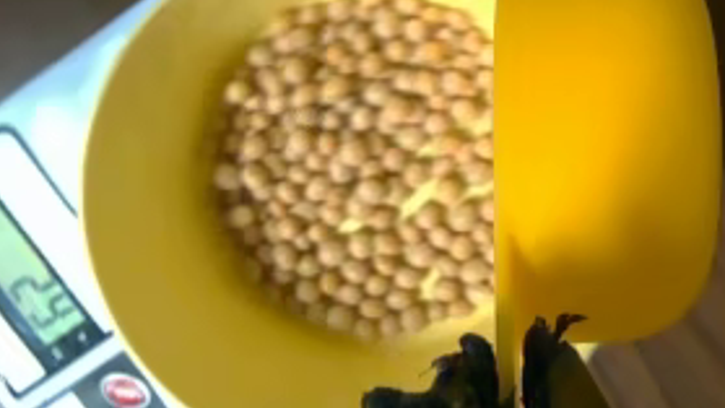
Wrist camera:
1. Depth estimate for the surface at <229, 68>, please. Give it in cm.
21.3 centimetres
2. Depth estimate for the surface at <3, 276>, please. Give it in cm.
27.1 centimetres
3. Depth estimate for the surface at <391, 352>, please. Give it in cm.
22.8 centimetres
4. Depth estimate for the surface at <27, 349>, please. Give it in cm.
27.7 centimetres
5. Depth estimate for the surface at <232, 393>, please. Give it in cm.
20.6 centimetres
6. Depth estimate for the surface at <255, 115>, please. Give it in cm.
22.0 centimetres
